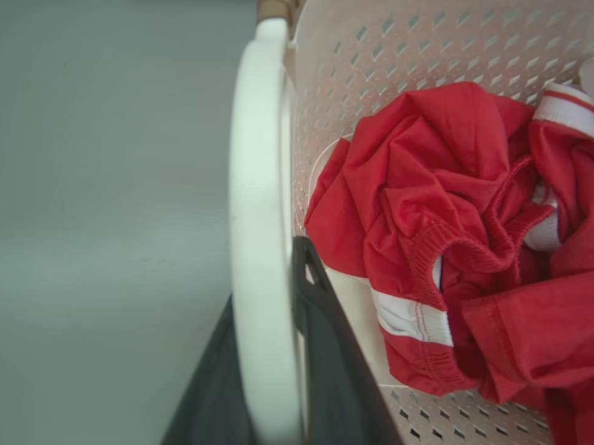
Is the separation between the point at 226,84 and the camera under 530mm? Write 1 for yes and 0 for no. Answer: 1
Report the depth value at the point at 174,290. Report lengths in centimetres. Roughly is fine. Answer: 34cm or so.
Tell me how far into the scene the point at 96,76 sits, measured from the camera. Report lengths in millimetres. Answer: Somewhere near 358mm.
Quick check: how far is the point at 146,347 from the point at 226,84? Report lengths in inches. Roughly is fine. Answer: Best guess: 13in.
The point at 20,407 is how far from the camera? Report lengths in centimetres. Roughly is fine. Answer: Somewhere near 29cm.
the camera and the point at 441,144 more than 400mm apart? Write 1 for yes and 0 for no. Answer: 0
